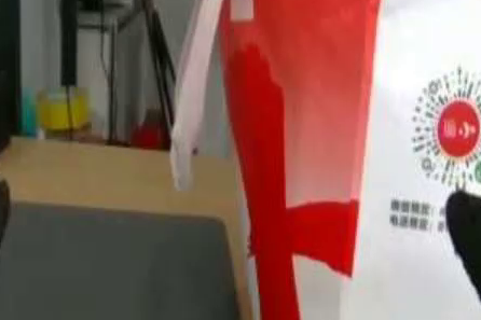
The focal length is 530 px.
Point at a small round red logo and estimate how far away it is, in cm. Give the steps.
Pixel: (461, 120)
Edge pixels: (437, 129), (480, 129)
Apparent size = 480 - 437 = 43 px
Physical size: about 2.1 cm
Depth = focal length * physical size / apparent size = 530 * 2.1 / 43 = 25.9 cm
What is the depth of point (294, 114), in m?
0.292
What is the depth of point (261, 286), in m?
0.341
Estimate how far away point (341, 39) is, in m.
0.267
